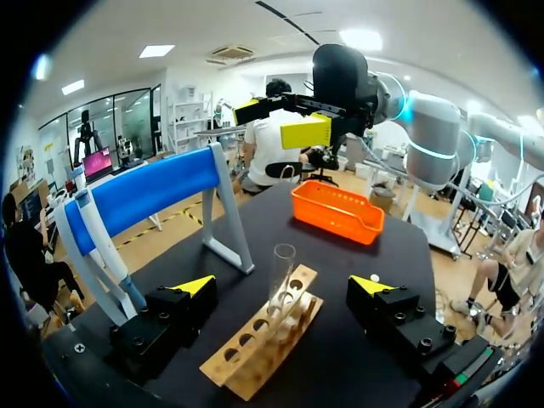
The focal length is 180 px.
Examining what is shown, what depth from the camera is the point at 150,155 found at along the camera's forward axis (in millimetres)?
4308

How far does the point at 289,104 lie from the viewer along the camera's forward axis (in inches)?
8.25

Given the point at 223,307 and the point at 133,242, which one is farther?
the point at 133,242

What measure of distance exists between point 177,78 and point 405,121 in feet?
16.588

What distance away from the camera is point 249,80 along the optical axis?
15.563 feet

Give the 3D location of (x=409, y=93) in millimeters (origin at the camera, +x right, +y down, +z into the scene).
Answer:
(231, -213, 208)

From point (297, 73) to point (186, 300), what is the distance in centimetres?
622.0

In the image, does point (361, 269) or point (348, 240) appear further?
point (348, 240)

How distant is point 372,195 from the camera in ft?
6.867

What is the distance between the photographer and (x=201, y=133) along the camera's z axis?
2.760 meters

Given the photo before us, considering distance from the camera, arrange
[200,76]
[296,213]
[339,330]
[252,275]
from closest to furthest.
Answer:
[339,330] < [252,275] < [296,213] < [200,76]

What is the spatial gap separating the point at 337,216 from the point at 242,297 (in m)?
0.329

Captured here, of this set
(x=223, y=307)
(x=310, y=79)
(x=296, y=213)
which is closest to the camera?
(x=223, y=307)

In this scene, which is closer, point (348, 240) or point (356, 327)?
point (356, 327)

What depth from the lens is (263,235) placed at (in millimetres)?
512

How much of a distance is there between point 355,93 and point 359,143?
12.178 feet

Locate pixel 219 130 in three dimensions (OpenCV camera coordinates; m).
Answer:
(-1.119, -1.507, 2.952)

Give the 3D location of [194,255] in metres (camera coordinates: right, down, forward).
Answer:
(-0.221, 0.111, 0.417)

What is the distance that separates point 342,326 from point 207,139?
5024 millimetres

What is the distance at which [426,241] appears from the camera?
503mm

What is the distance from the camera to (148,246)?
4.597 ft

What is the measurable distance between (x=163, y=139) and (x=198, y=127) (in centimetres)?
99.9

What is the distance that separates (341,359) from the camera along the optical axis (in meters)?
0.222
